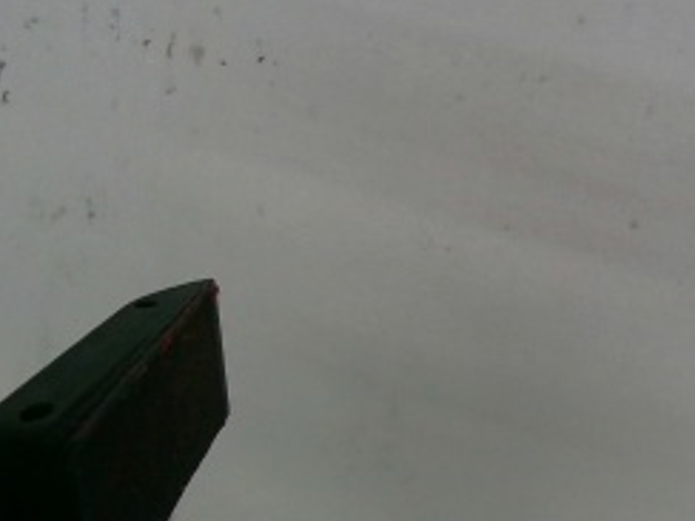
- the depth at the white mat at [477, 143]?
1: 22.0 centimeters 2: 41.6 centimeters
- 1
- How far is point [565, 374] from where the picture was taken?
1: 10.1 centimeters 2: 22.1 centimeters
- 2
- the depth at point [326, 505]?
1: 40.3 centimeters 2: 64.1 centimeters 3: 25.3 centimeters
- 3
